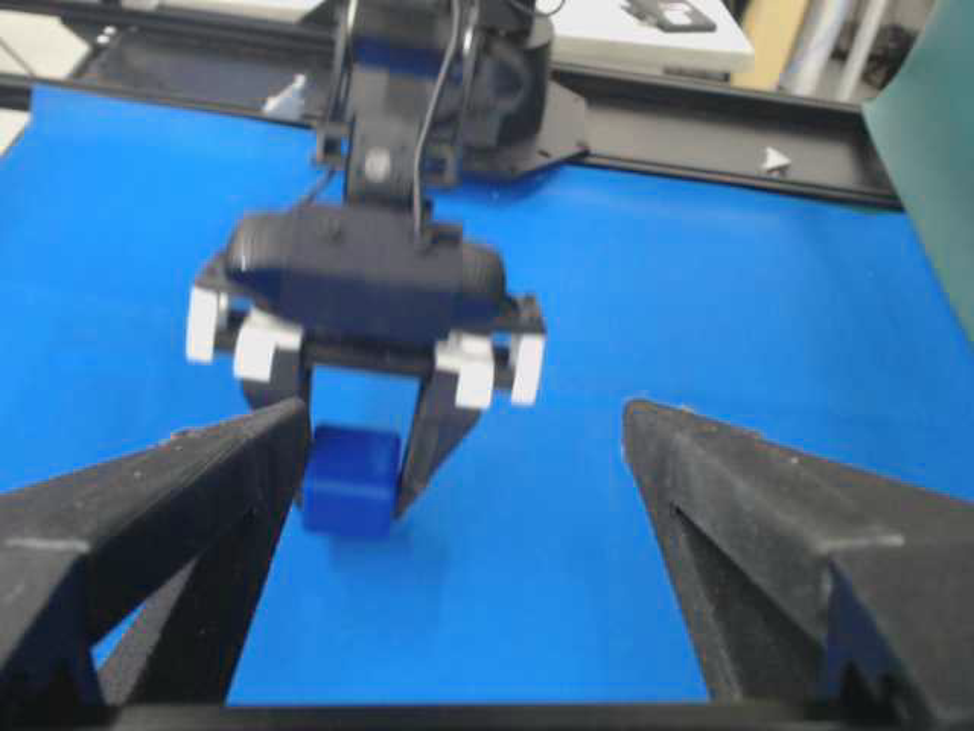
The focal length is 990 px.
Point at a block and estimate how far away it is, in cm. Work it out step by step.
Location: (347, 485)
Edges: (343, 538), (354, 426)
Size in the image = √((354 − 343)² + (538 − 426)²) = 113 px
Physical size ≈ 4.8 cm
Distance from the camera = focal length × physical size / size in the image = 990 × 4.8 / 113 = 42.1 cm
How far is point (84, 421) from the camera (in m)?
0.502
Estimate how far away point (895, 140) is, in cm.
84.3
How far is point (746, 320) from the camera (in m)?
0.666
